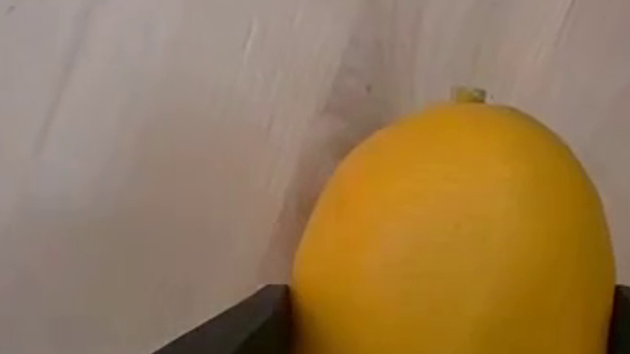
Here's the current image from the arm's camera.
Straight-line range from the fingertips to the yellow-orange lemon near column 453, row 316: 2cm.
